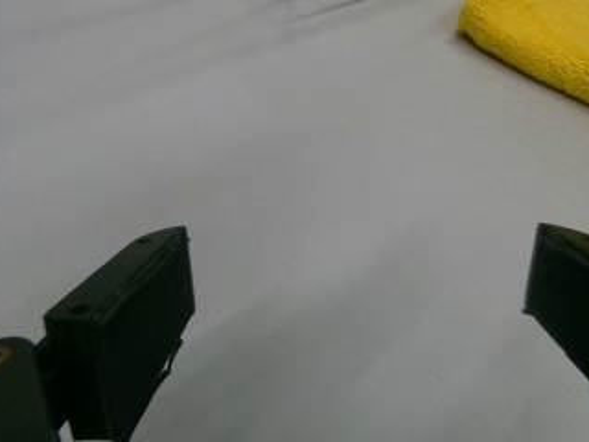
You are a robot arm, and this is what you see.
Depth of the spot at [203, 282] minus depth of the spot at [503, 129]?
-0.050 m
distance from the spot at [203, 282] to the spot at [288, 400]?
0.048 m
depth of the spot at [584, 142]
0.186 m
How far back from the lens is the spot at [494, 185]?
0.168 m
